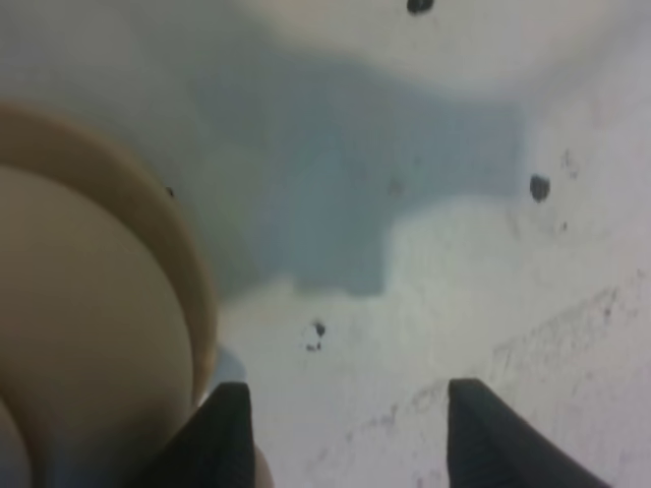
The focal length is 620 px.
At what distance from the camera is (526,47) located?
0.504ft

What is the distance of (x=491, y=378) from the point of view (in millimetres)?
179

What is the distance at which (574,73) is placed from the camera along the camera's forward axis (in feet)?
0.51

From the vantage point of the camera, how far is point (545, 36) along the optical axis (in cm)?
15.3

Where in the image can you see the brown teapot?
(82, 347)
